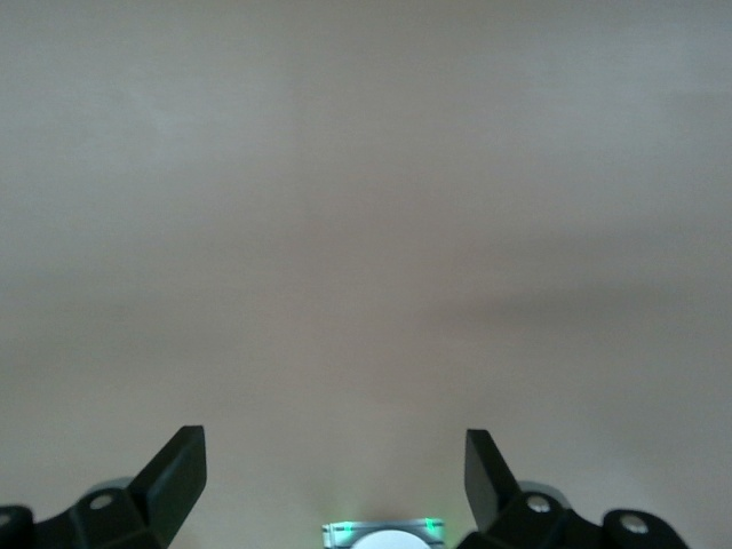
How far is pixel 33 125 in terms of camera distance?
55.1 cm

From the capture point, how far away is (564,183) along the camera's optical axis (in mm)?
575

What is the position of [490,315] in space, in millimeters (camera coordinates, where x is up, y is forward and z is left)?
(-55, 622, -170)

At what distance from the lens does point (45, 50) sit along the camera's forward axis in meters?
0.53

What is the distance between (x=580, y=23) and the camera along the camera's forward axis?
0.52m

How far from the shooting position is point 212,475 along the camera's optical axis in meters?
0.69

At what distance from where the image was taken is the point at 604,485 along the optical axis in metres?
0.70

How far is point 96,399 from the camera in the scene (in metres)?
0.65

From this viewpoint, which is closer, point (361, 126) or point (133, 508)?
point (133, 508)

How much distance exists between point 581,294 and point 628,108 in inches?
9.72

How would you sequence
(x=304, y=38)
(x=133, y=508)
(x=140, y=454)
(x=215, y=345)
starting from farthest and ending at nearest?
(x=140, y=454), (x=215, y=345), (x=304, y=38), (x=133, y=508)

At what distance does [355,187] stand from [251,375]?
0.31 meters

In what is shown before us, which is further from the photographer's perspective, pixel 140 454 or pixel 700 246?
pixel 140 454

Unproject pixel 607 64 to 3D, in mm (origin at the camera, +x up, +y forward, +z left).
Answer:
(259, 536, -292)

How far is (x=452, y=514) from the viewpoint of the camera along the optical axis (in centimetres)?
71.4

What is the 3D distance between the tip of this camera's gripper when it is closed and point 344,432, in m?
0.54

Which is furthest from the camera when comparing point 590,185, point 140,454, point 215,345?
point 140,454

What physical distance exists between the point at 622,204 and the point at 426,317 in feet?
0.99

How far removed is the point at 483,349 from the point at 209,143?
463mm

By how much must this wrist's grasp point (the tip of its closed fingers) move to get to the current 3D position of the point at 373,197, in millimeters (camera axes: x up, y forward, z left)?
(163, 414, -17)

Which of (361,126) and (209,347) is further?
(209,347)

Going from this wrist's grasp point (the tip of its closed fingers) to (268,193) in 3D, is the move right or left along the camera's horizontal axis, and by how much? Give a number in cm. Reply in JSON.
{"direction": "left", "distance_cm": 12.0}

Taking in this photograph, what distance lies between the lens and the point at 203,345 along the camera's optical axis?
63.2 cm

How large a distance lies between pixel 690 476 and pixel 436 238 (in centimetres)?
56.9

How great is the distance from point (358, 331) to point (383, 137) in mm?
264

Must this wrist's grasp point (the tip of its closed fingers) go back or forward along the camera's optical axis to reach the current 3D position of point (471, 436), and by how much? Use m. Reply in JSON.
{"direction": "back", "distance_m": 0.022}

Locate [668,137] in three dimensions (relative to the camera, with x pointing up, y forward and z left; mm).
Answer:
(177, 560, -383)
